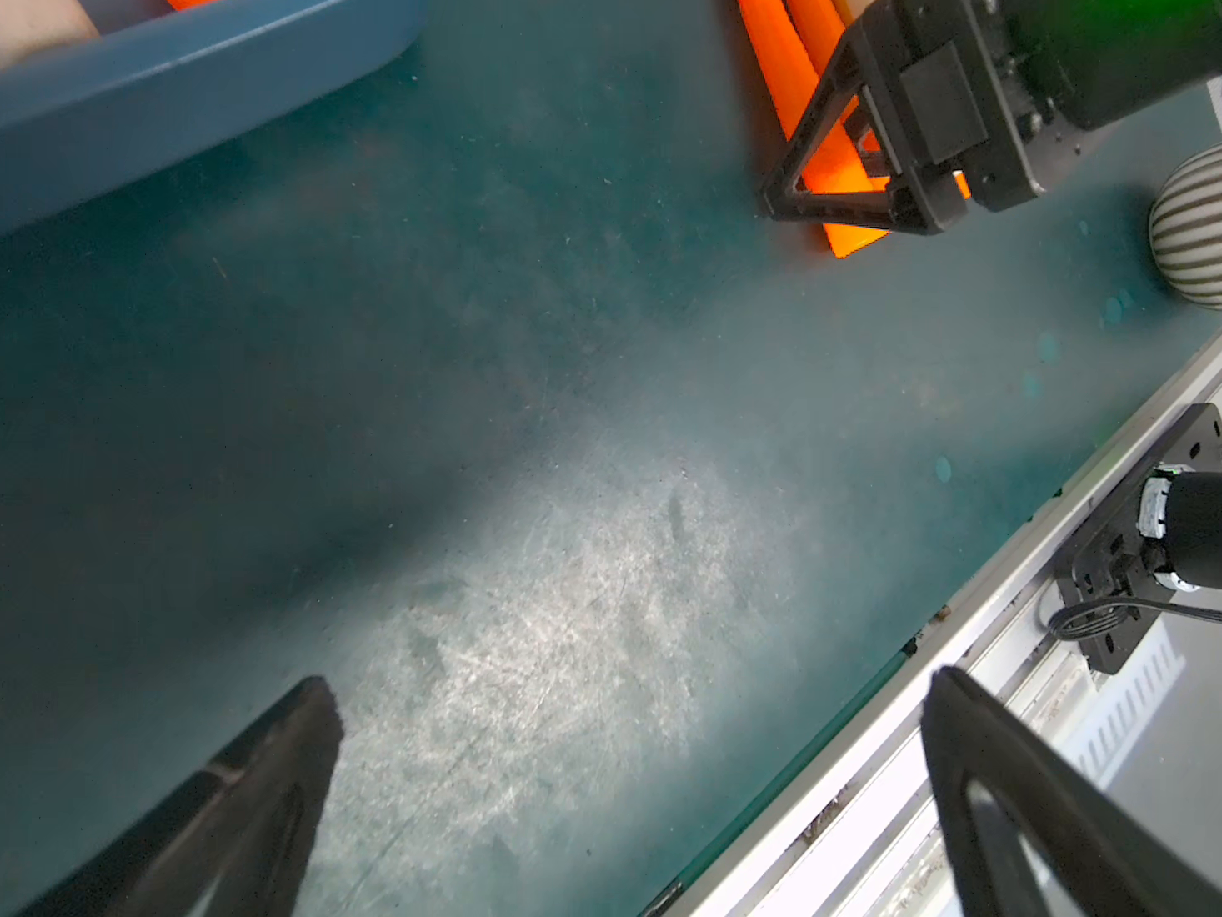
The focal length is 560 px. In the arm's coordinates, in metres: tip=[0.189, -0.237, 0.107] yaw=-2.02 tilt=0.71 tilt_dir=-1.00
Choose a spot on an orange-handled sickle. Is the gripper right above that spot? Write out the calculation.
Orange-handled sickle: at (832, 172)
Spot straight below the gripper: (489, 602)
Error right in the picture ≈ 0.139 m
Error up in the picture ≈ 0.159 m
Picture right, in the arm's axes = (cos(yaw), sin(yaw)) = (cos(-2.02), sin(-2.02)) = (-0.434, -0.901)
Picture up, in the arm's axes = (-sin(yaw), cos(yaw)) = (0.901, -0.434)
Move = error right * picture right + error up * picture up = 0.139 * (-0.434, -0.901) + 0.159 * (0.901, -0.434) = (0.083, -0.194) m
Goal = tip + move = (0.189, -0.237) + (0.083, -0.194) = (0.272, -0.431) m
Distance to move = sqrt(0.083^2 + (-0.194)^2) = 0.211 m
Lined up (within 0.02 m)? 0.211 >= 0.02, so no
